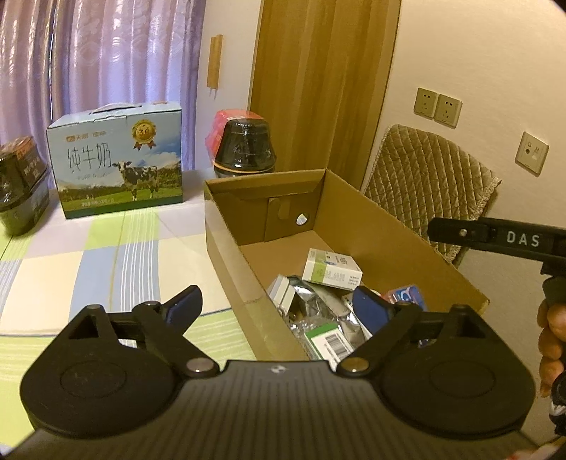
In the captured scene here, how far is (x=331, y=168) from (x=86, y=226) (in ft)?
2.53

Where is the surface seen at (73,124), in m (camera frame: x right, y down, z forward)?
(-0.370, -0.182, 0.342)

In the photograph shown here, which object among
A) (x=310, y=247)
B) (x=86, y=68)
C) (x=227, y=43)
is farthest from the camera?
(x=86, y=68)

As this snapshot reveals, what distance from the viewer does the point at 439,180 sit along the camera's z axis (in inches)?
25.58

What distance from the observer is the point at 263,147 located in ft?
1.65

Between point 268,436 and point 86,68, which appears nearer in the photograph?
point 268,436

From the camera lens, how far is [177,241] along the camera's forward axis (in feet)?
1.44

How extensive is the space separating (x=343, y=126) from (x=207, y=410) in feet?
2.94

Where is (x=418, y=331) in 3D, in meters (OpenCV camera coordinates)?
(0.051, 0.039, 0.081)

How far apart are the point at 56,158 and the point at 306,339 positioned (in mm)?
517

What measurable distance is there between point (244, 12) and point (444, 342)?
0.86m

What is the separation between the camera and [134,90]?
42.64 inches

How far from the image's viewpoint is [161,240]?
0.43 meters

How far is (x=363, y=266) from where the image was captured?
0.40 m

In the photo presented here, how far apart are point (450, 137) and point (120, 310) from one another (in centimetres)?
89.3

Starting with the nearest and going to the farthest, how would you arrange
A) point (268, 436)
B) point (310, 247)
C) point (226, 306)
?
point (268, 436) < point (226, 306) < point (310, 247)

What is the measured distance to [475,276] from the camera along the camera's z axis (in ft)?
2.05

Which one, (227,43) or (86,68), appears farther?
(86,68)

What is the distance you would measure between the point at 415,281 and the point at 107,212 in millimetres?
567

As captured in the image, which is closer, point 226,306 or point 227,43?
point 226,306

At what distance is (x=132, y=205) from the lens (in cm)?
48.8

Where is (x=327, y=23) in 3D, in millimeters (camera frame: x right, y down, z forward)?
(139, -578, 587)

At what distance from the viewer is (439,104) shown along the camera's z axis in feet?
2.10
